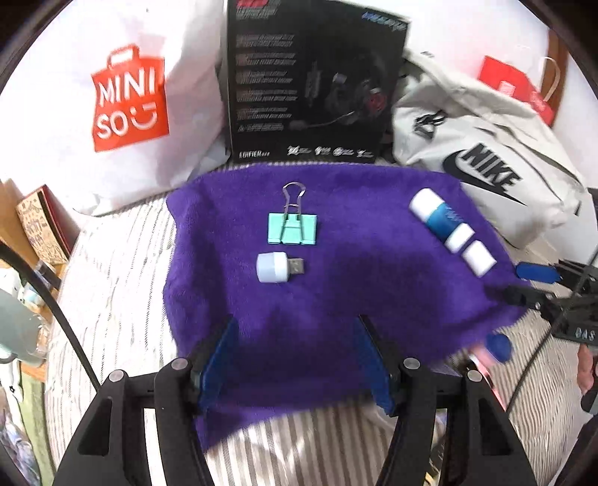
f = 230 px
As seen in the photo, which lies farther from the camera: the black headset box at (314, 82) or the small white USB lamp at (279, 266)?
The black headset box.
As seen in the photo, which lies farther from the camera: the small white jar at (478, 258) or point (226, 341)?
The small white jar at (478, 258).
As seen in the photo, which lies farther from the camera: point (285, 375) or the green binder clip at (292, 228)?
The green binder clip at (292, 228).
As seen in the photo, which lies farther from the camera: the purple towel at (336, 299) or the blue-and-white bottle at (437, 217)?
The blue-and-white bottle.
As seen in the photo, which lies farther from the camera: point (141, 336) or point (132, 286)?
Point (132, 286).
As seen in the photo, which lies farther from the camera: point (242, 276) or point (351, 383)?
Point (242, 276).
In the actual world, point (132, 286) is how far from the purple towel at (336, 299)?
7.4 inches.
